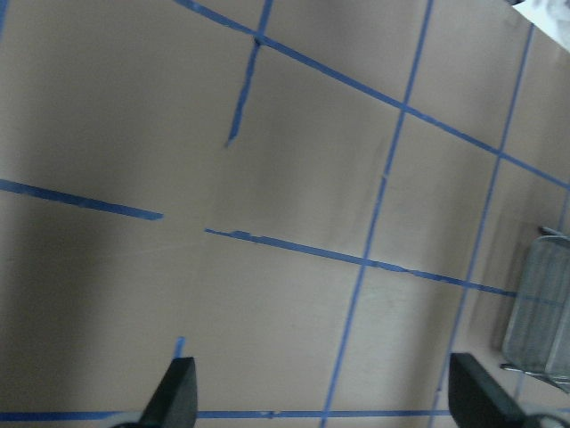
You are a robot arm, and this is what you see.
- farther item, the spot at pixel column 111, row 229 vs the spot at pixel column 443, row 281: the spot at pixel column 443, row 281
- the spot at pixel column 94, row 227 compared to the spot at pixel column 357, row 177, nearer: the spot at pixel column 94, row 227
- the spot at pixel column 548, row 163 depth (from camera): 74.7 centimetres
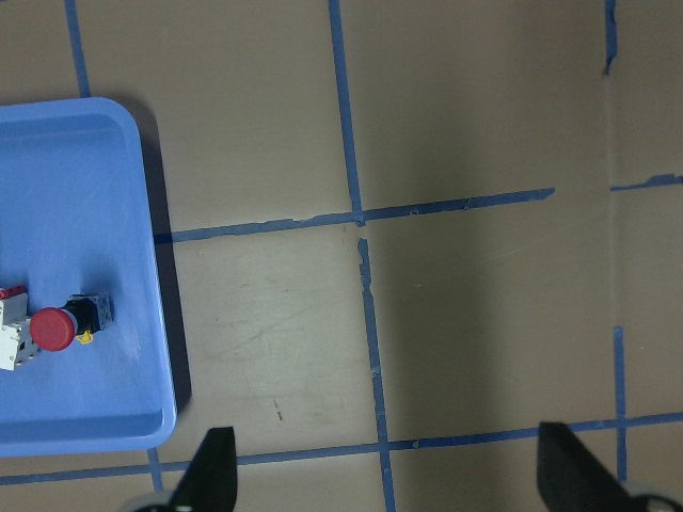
- the spot at pixel column 27, row 152 depth (from camera): 46.6 centimetres
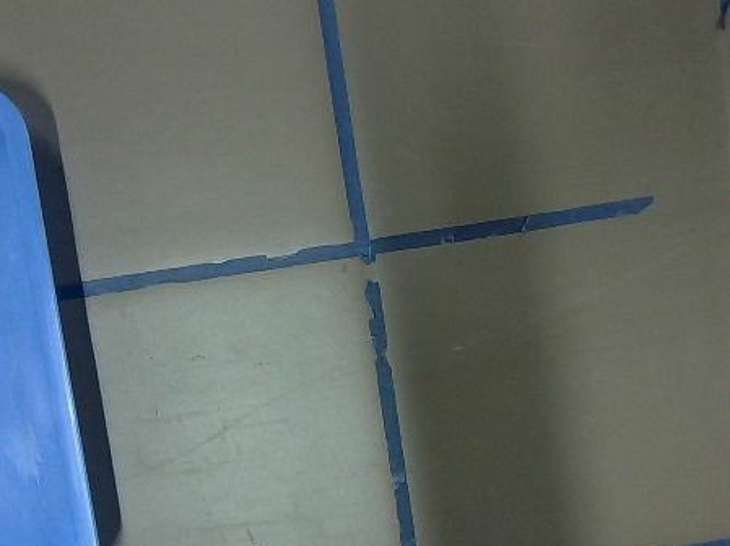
- the spot at pixel column 408, row 314 depth (from camera): 48.5 centimetres
